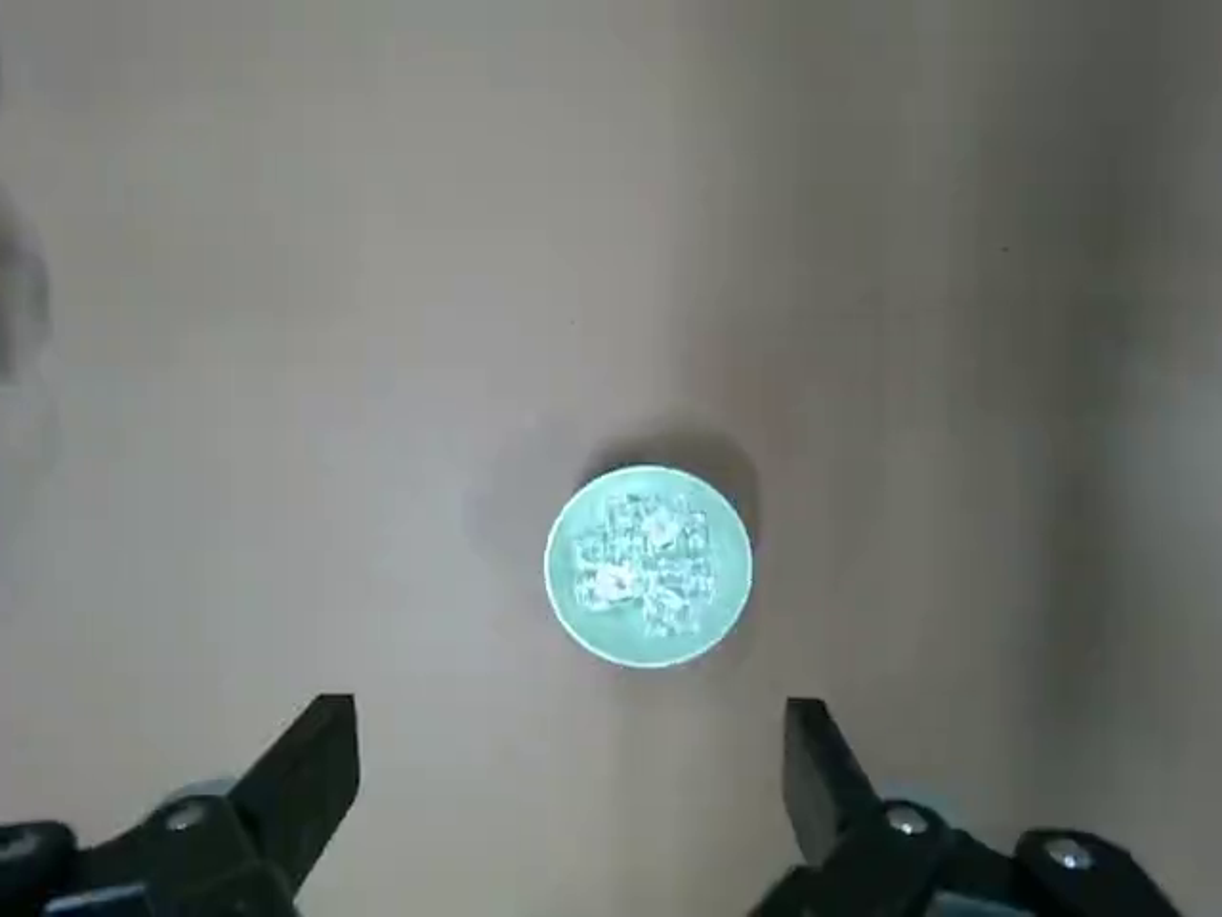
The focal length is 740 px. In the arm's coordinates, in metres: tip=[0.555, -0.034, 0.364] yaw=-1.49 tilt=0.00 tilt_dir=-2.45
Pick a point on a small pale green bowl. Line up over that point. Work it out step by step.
Small pale green bowl: pixel (617, 639)
Going straight down, the gripper lands at: (609, 480)
Error right in the image ≈ 0.004 m
Error up in the image ≈ -0.110 m
Image right, in the arm's axes = (cos(yaw), sin(yaw)) = (cos(-1.49), sin(-1.49)) = (0.081, -0.997)
Image up, in the arm's axes = (-sin(yaw), cos(yaw)) = (0.997, 0.081)
Move = error right × image right + error up × image up = 0.004 × (0.081, -0.997) + (-0.110) × (0.997, 0.081) = (-0.109, -0.013) m
New position = tip + move = (0.555, -0.034) + (-0.109, -0.013) = (0.446, -0.047) m
Distance to move = √((-0.109)² + (-0.013)²) = 0.110 m
Lined up to begin with (within 0.02 m)? 0.110 ≥ 0.02, so no
